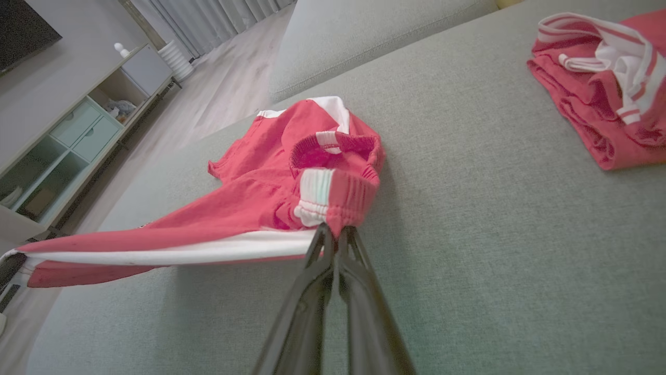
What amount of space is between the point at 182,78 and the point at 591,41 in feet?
11.944

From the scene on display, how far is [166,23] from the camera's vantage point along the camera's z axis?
3148 mm

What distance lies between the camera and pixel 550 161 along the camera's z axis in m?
0.193

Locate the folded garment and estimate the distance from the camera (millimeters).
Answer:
(604, 83), 175 millimeters

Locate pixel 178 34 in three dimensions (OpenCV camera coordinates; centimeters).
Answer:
(-202.2, -227.3, 324.8)

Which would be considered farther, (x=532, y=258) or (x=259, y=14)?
(x=259, y=14)

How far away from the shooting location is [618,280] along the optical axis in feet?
0.471

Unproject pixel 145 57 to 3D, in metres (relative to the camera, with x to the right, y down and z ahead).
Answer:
(-1.791, -1.443, 2.376)

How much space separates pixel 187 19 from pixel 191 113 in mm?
2065

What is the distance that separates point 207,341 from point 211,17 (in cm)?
407.7

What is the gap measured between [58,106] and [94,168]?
69.1 centimetres

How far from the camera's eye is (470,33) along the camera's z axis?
0.343 metres

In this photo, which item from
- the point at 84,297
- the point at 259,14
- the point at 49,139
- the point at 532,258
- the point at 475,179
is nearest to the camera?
the point at 532,258

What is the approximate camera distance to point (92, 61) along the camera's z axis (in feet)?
7.267

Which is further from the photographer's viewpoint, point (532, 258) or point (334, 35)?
point (334, 35)

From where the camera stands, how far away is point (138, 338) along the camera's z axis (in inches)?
11.34

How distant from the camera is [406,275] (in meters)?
0.197

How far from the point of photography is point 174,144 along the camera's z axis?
176.7 cm
